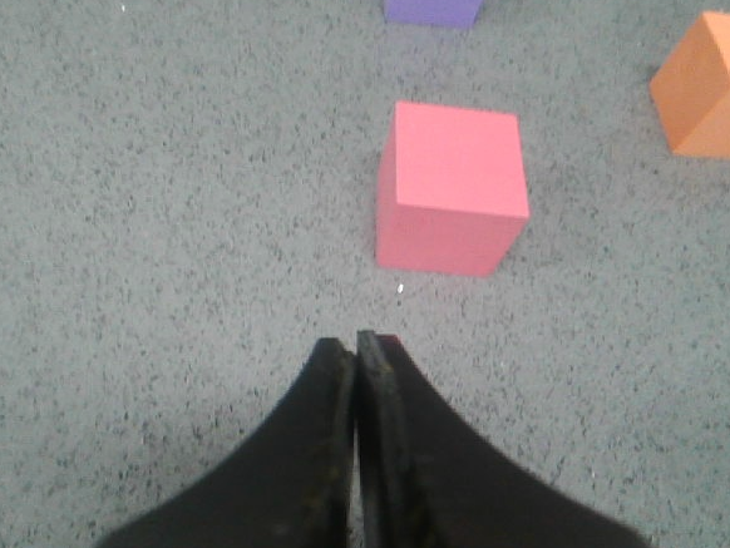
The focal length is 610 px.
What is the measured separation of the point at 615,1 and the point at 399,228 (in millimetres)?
294

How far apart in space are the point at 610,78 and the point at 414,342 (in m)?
0.240

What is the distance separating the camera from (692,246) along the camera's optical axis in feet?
1.146

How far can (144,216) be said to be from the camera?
0.310 m

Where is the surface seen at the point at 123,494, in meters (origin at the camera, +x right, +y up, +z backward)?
(-0.096, -0.088, -0.252)

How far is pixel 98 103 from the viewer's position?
33.9 cm

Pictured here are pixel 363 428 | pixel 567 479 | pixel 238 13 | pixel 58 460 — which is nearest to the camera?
pixel 363 428

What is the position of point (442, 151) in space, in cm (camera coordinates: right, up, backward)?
(3.5, 5.6, -27.9)

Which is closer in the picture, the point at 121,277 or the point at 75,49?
the point at 121,277

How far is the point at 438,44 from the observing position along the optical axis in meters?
0.400

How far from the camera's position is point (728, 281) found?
0.341 metres

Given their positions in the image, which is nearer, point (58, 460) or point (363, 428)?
point (363, 428)

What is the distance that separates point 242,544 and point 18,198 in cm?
30.4

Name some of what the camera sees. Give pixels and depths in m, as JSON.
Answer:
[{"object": "pinkish-red cube", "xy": [453, 206], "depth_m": 0.266}, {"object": "orange cube", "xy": [708, 85], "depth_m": 0.349}]

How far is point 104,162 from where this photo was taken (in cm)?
32.2

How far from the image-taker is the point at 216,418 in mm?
270

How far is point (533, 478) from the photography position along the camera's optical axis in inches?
2.88

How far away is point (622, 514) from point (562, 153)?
20.0 cm
